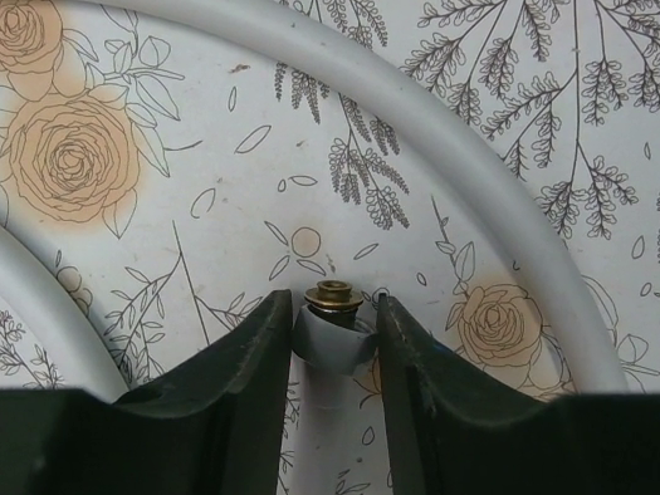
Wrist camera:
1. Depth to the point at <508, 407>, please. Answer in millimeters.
It's roughly 68 millimeters from the lens.
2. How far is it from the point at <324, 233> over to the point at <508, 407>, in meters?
Around 0.091 meters, point to point.
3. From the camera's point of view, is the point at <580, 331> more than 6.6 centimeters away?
Yes
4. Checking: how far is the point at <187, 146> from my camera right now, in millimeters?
I'd estimate 150 millimeters.
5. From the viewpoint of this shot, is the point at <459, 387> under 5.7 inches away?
Yes
